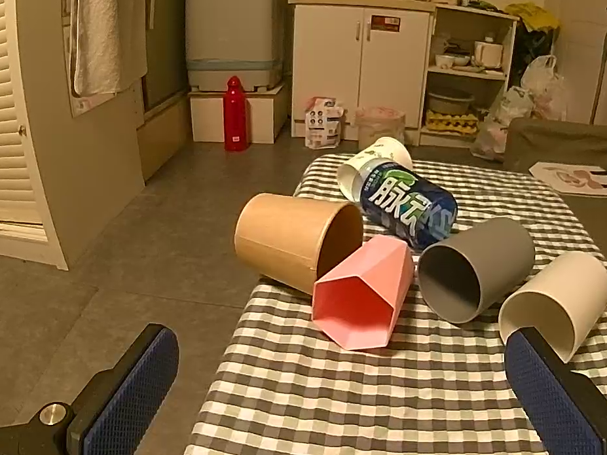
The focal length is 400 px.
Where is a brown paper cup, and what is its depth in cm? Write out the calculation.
Position in the image: (289, 239)
Opposite edges: (275, 280), (316, 198)
Apparent span = sqrt((316 - 275)**2 + (280 - 198)**2) = 92 px
Real span ~ 7.6 cm
Distance from the camera = focal length * real span / apparent span = 400 * 7.6 / 92 = 33.0 cm
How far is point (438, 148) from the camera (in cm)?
215.1
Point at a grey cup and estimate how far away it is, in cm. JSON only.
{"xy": [476, 268], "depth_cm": 29.5}
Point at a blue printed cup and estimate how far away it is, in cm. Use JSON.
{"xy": [407, 206], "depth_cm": 40.5}
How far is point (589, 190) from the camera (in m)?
1.062
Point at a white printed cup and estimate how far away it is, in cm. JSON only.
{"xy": [378, 150], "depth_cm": 51.0}
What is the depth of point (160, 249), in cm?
123.5
